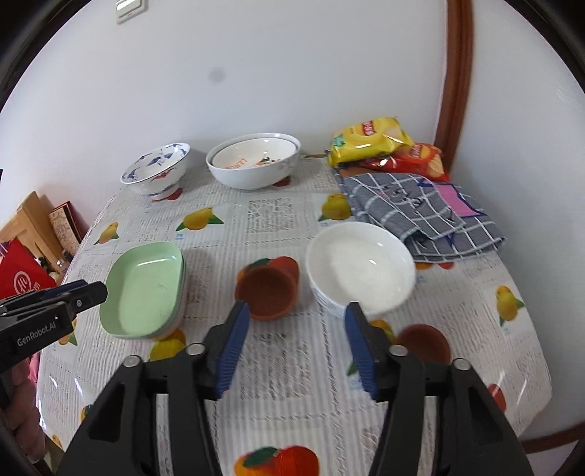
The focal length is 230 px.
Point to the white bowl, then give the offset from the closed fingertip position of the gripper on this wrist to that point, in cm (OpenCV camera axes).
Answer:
(360,267), offset (7.8, -1.4, 14.6)

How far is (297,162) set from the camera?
16.54 inches

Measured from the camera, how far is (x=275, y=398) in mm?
193

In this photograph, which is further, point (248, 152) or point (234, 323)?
point (248, 152)

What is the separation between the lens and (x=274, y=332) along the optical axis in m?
0.245

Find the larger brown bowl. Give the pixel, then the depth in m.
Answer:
(269, 293), 0.256 m

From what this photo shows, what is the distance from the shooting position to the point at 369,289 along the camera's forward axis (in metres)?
0.253

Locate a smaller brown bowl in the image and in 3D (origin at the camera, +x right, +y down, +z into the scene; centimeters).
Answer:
[426, 342], at (14.1, 10.2, 20.2)

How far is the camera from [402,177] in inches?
14.53

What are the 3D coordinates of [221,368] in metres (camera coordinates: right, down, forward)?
(-0.027, 0.042, 0.069)

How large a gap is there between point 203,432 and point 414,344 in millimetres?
229

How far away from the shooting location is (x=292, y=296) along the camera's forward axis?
0.243 metres

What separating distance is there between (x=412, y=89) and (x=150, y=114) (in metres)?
0.689

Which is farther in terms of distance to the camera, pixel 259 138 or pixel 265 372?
pixel 259 138

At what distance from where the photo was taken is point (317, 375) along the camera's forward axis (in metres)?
0.209

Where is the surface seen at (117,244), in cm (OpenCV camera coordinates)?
(-36.0, -1.0, 34.7)

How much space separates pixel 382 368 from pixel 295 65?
56.4cm

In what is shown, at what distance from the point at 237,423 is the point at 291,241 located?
25.6cm

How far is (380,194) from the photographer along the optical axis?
1.129 feet
